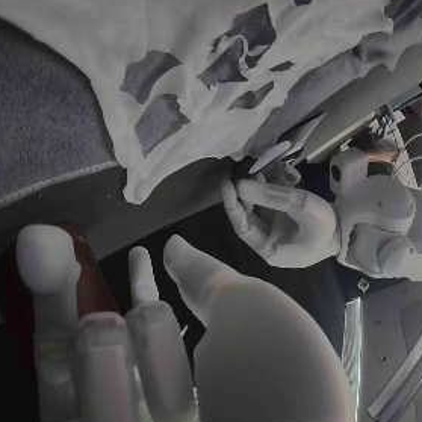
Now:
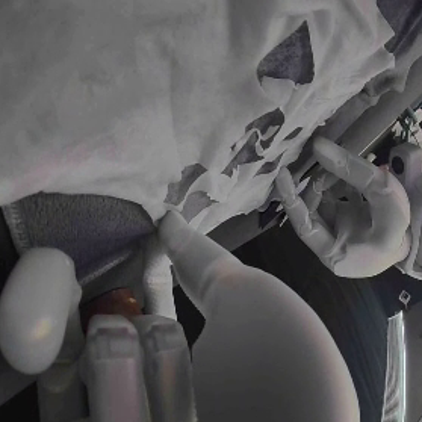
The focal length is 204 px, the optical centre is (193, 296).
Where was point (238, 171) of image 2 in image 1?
[216, 89]
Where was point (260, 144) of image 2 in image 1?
[245, 60]
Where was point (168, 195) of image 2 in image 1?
[126, 81]
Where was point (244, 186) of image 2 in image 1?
[220, 115]
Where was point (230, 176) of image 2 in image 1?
[207, 87]
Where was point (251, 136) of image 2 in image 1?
[236, 44]
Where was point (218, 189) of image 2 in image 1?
[191, 99]
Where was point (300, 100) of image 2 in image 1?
[295, 20]
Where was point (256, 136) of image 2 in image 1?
[241, 48]
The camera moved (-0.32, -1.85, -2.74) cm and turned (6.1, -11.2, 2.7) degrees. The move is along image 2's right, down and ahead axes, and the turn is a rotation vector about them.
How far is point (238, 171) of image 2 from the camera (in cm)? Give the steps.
Match in image 1: (216, 89)
Lens distortion: too large to triangulate
Estimated depth ≈ 12.8 cm
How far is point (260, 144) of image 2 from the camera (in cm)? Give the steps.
Match in image 1: (245, 60)
Lens distortion: too large to triangulate
Estimated depth ≈ 11.2 cm
